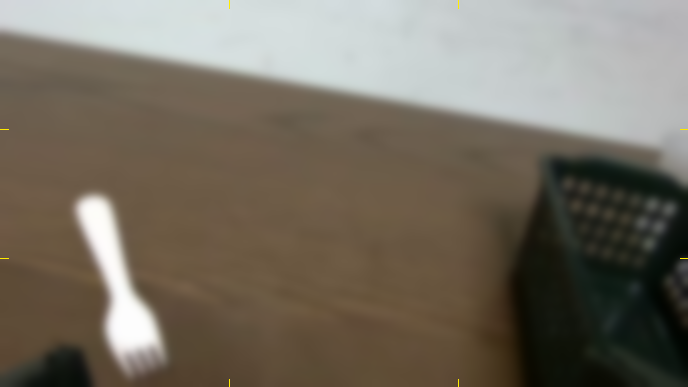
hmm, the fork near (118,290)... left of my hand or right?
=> left
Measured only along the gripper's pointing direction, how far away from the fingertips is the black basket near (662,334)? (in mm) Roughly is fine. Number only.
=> 199
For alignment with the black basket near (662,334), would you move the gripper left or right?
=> right
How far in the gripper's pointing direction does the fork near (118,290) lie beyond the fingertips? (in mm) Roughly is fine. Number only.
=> 177
